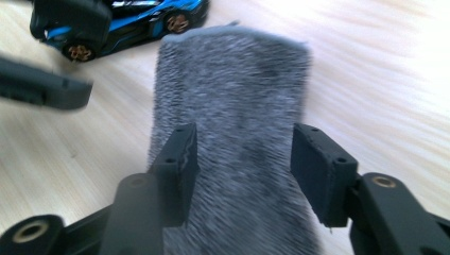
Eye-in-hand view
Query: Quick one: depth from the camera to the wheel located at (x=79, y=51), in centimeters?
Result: About 20.0 centimeters.
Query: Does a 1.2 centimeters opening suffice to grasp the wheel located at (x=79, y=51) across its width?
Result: Nope.
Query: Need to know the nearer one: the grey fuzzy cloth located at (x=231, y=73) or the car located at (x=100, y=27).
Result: The grey fuzzy cloth.
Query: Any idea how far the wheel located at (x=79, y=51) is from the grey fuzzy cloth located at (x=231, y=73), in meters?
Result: About 0.162 meters.
